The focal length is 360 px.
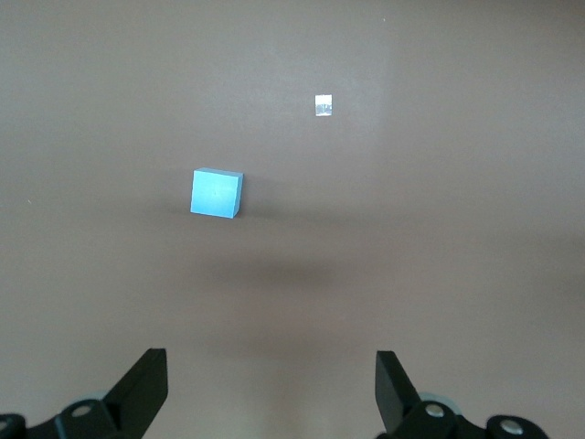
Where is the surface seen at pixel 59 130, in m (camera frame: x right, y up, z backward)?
(-0.353, 0.139, -0.526)

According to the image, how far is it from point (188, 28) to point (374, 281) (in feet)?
1.572

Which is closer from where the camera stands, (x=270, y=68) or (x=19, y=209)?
(x=270, y=68)

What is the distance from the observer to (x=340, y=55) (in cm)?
51.2

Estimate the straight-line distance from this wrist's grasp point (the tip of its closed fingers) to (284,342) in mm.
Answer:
478

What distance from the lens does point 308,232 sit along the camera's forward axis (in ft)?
1.884

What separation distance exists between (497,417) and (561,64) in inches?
24.23

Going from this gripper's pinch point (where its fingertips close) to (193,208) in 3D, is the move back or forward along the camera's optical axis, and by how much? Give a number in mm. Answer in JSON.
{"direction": "forward", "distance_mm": 339}

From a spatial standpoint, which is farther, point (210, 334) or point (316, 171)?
point (210, 334)

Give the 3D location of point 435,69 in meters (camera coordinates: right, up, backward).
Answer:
(0.207, 0.228, -0.520)

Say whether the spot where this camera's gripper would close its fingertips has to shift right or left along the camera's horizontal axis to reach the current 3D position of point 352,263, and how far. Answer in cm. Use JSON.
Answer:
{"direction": "right", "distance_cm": 10.5}

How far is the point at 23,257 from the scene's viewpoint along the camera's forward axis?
22.47 inches

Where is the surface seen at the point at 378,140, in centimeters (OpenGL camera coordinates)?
(12.8, 12.7, -54.2)

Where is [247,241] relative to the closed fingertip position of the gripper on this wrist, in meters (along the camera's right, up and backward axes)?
(-0.068, 0.032, -0.411)

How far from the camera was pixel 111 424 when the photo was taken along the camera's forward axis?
10.0 centimetres

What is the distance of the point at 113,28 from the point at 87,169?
0.207 meters

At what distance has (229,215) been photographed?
1.661ft

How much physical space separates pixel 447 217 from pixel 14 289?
0.724 m

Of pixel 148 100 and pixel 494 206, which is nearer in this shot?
pixel 148 100

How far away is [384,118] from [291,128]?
142 millimetres

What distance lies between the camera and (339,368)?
63.4 cm

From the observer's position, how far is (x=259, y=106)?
1.726ft

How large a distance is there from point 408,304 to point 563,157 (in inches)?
13.35

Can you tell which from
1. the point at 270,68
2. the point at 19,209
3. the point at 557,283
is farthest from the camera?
the point at 557,283

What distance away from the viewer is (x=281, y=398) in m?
0.646

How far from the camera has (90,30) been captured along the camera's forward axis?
19.50 inches

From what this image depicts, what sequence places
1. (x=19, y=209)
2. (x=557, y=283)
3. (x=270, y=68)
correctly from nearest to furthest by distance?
(x=270, y=68)
(x=19, y=209)
(x=557, y=283)
